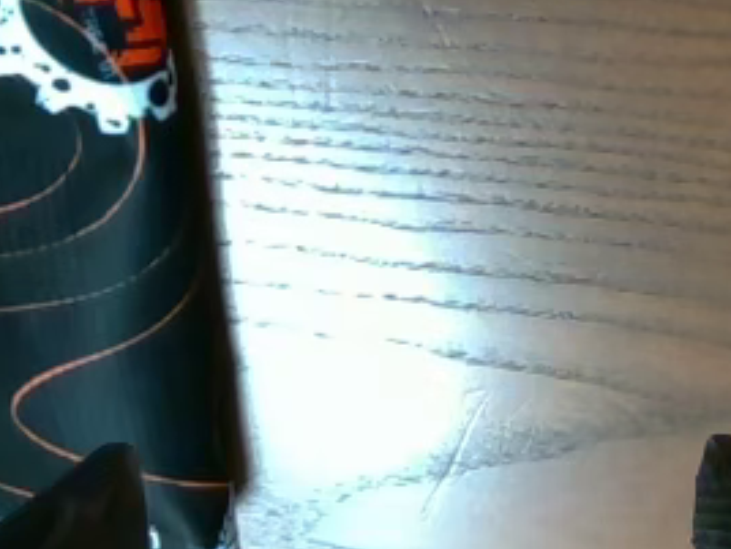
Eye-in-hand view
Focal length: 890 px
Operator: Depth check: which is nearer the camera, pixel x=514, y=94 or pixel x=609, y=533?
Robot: Pixel x=514, y=94
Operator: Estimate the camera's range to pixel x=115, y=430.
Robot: 7.1 in
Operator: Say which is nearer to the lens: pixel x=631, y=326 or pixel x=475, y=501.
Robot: Pixel x=631, y=326
